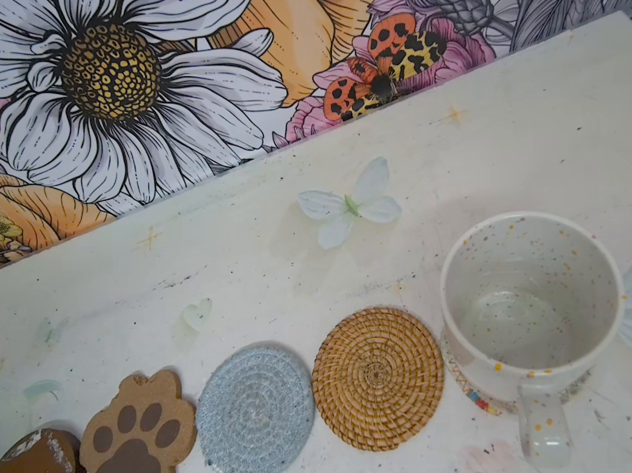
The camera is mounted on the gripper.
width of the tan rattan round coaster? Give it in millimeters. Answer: Probably around 105 millimeters.
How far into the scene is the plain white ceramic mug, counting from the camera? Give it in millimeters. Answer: 266 millimeters.
